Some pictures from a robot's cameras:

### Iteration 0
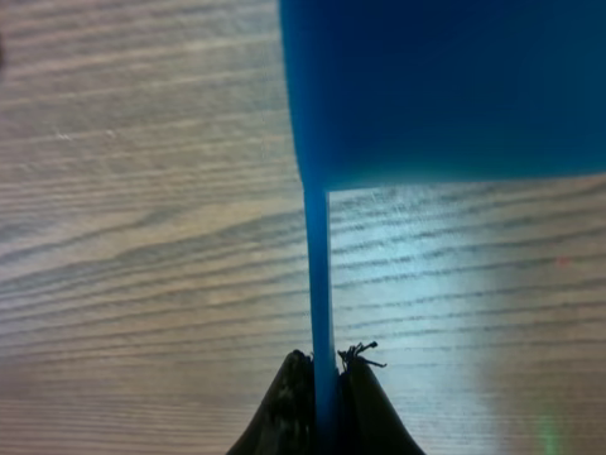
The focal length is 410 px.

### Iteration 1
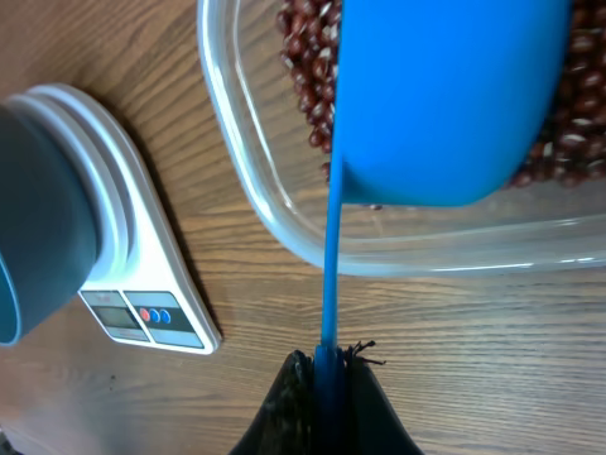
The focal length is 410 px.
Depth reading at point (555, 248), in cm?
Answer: 10.3 centimetres
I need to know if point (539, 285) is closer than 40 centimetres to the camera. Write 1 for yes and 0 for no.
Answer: 1
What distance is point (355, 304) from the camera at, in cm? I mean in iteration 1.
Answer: 23.9 centimetres
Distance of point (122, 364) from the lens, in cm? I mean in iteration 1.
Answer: 45.8 centimetres
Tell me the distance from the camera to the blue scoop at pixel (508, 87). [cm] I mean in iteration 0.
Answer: 10.7 centimetres
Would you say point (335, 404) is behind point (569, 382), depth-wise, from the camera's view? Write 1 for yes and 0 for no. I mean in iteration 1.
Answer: 0
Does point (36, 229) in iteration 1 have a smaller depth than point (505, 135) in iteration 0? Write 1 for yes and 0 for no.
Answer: 0
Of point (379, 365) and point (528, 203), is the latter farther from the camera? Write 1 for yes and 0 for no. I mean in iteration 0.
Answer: 0
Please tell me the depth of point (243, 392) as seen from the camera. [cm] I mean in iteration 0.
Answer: 21.1 centimetres
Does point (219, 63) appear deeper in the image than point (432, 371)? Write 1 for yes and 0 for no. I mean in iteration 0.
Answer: 0
